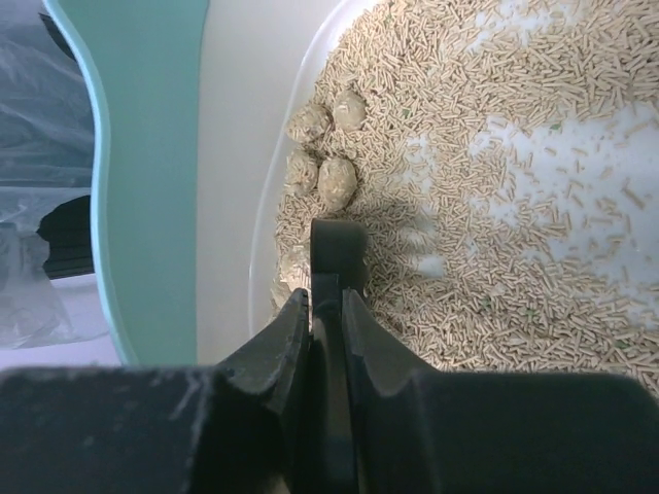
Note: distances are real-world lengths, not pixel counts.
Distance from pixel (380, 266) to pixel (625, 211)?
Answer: Roughly 0.134 meters in a straight line.
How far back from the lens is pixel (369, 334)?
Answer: Estimated at 0.098 meters.
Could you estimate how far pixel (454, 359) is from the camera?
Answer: That's 0.210 meters.
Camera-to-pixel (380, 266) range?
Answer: I'd estimate 0.257 meters.
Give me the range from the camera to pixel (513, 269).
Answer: The depth is 0.195 meters.
